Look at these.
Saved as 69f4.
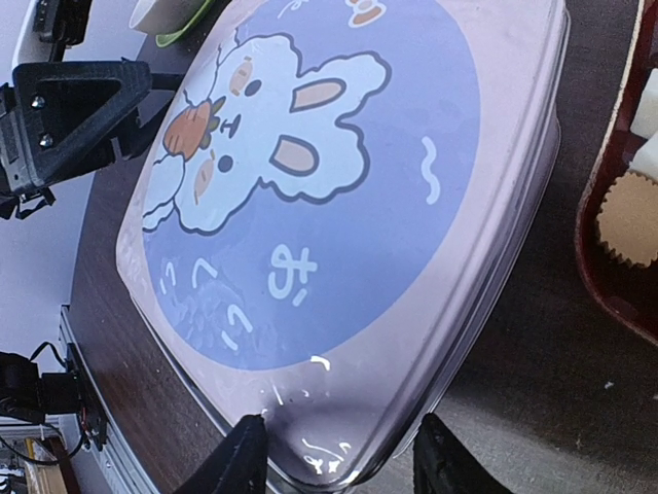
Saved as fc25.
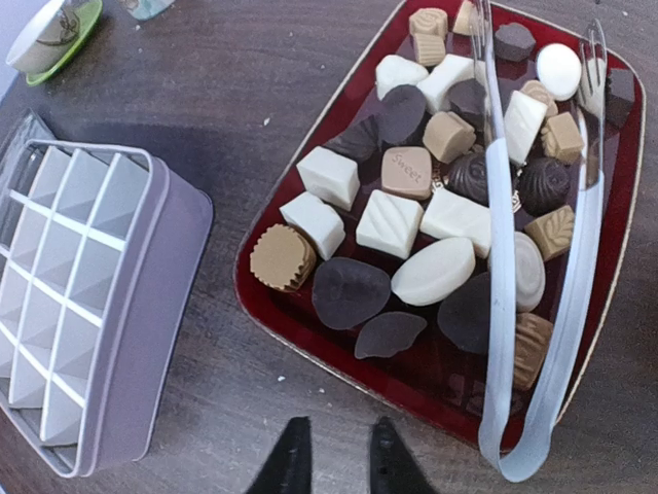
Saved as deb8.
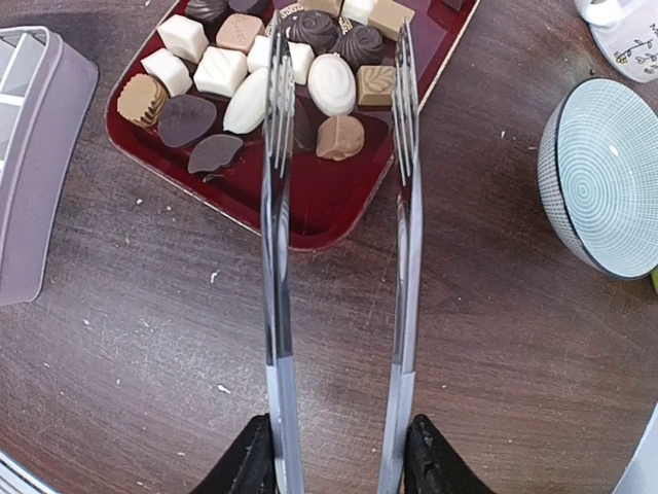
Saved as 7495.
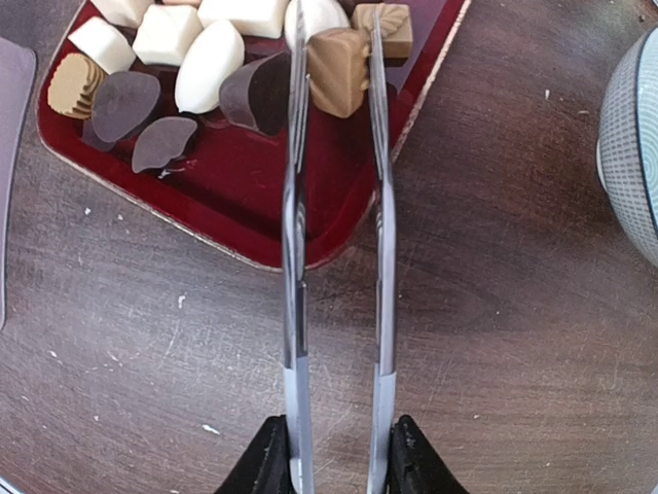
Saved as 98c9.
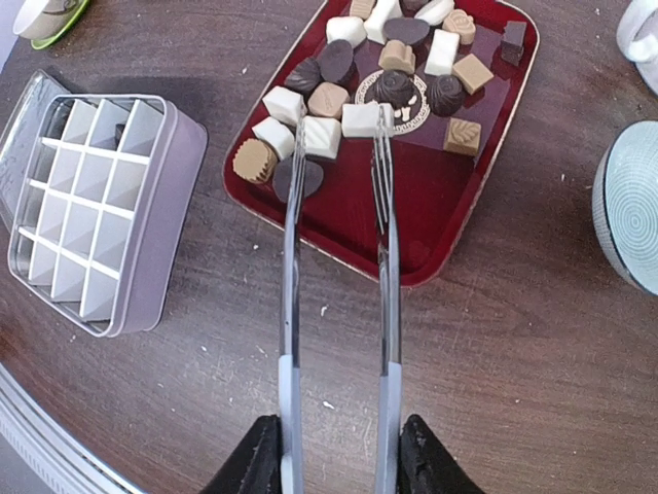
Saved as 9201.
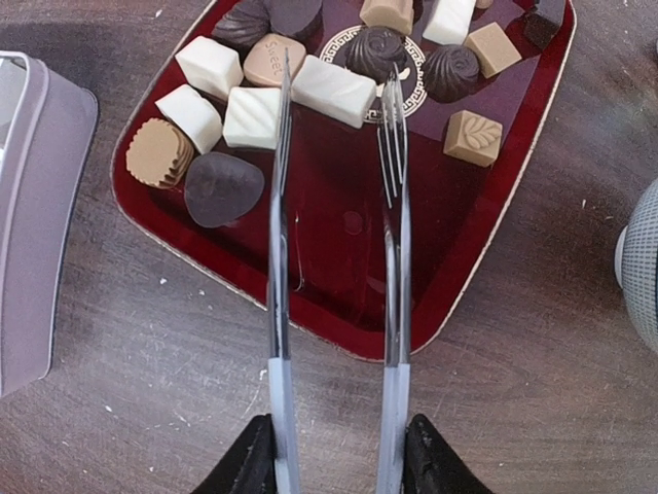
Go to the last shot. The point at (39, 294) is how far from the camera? 14.0 cm
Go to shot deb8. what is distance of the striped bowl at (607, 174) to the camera 17.9 cm
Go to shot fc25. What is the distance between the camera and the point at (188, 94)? 23.4 cm
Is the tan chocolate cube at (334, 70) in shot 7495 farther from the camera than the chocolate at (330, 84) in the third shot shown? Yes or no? no
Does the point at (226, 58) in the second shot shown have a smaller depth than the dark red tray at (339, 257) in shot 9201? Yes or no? no
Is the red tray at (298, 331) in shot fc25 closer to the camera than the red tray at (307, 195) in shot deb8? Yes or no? yes
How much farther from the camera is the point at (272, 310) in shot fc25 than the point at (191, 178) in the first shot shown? 2.8 cm
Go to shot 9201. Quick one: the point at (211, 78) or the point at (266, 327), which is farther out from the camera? the point at (266, 327)
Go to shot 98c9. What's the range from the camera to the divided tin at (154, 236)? 23.2 cm
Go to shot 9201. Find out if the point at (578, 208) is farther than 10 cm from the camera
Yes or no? yes
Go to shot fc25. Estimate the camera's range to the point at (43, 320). 16.7 cm
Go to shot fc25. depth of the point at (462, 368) 14.6 cm
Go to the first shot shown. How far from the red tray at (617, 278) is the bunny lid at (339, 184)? 10.0 cm
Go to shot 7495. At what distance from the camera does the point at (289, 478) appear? 7.8 cm
